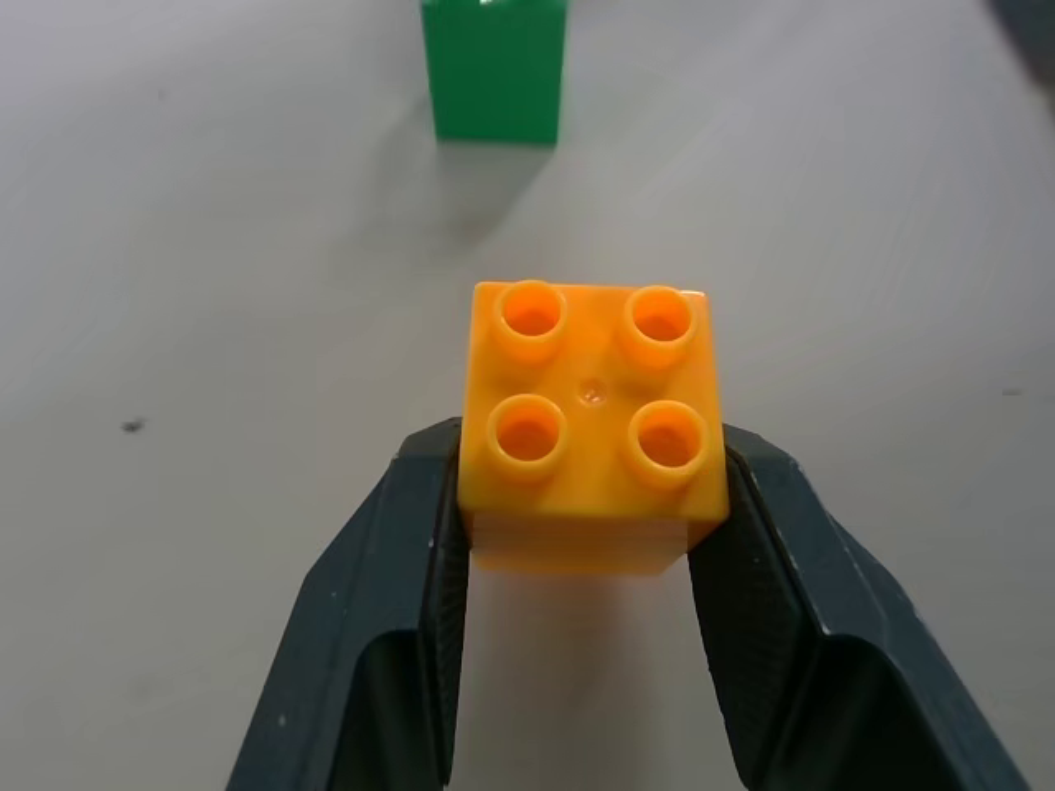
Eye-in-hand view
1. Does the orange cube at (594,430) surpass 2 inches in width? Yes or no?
No
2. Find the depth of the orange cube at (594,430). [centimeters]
8.0 centimeters
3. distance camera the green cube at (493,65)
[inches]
6.2 inches
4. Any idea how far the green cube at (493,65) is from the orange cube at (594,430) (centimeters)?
11.7 centimeters
